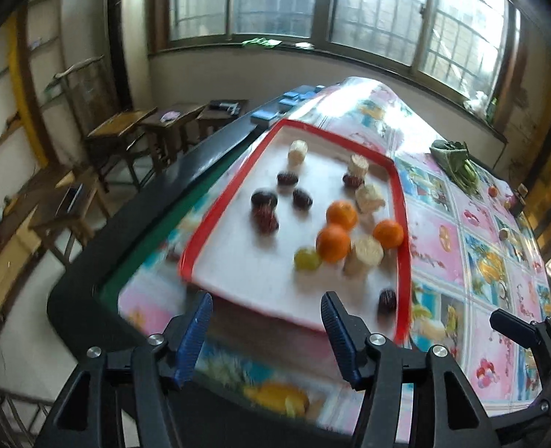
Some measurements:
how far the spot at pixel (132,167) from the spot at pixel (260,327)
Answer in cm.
136.4 centimetres
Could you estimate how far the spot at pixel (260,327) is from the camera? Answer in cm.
17.6 centimetres
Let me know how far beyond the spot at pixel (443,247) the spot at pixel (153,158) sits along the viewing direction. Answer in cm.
100.4 centimetres
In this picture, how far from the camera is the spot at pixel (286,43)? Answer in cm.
110.7 centimetres
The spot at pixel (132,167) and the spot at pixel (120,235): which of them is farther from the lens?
the spot at pixel (132,167)
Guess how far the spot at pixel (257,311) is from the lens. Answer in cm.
17.1 centimetres
